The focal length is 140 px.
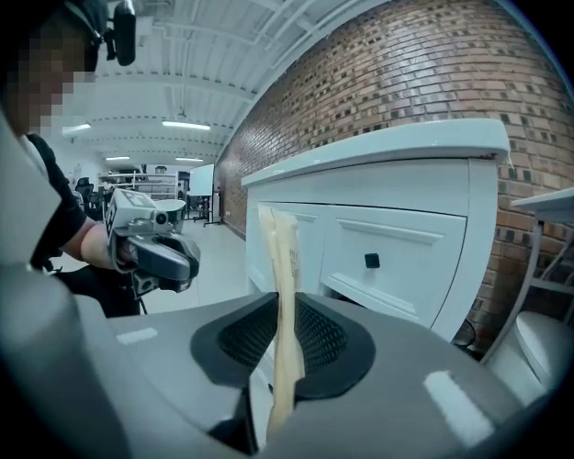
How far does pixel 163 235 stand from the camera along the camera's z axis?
0.165m

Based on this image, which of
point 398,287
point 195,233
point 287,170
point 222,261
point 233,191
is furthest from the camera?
point 233,191

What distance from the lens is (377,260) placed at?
0.237 metres

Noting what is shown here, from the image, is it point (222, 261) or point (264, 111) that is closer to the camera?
point (222, 261)

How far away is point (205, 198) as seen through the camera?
11.789 ft

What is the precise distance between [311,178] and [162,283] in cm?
42.1

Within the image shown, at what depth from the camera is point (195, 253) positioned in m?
0.148

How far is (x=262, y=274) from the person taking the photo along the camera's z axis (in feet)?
2.392

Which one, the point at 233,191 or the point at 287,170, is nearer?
the point at 287,170

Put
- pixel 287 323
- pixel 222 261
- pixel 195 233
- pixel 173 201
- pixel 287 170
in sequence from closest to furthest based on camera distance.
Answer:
pixel 287 323
pixel 287 170
pixel 222 261
pixel 173 201
pixel 195 233

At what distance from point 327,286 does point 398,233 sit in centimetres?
25.9

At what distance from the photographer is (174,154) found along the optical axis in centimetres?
347.1

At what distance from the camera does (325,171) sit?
13.70 inches

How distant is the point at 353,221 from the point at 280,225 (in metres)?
0.226

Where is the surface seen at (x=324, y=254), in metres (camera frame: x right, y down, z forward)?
(0.103, 0.069, 0.369)

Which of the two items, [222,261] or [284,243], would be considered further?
[222,261]

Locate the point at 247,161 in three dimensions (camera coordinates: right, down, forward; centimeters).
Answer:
(-66.9, -115.7, 215.0)

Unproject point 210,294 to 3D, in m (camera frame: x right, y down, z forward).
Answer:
(-0.539, 0.462, 0.863)

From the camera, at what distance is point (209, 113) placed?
7.540ft

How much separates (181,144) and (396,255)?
205.96 inches

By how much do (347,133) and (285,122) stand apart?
844mm

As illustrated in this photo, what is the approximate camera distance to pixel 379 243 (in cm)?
24.6

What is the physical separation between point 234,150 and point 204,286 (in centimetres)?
306.0
